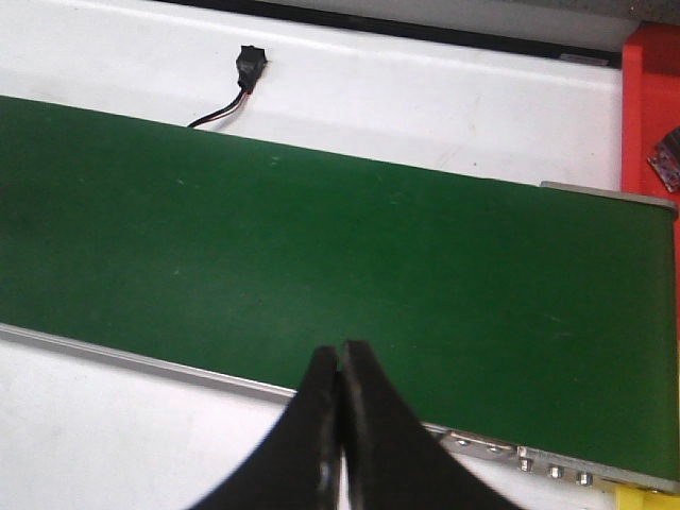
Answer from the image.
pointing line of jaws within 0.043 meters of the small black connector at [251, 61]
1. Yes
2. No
2. No
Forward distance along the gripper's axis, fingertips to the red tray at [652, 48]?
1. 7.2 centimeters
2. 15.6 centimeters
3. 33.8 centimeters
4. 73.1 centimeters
3. 33.8 centimeters
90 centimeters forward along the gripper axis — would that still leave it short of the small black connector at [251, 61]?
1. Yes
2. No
2. No
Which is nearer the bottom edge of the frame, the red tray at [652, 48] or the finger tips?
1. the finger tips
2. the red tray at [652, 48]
1. the finger tips
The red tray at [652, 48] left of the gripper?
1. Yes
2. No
2. No
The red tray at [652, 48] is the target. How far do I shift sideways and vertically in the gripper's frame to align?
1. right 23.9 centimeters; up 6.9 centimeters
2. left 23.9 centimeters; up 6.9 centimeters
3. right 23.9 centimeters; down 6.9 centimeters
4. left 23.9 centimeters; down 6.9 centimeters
1. right 23.9 centimeters; up 6.9 centimeters
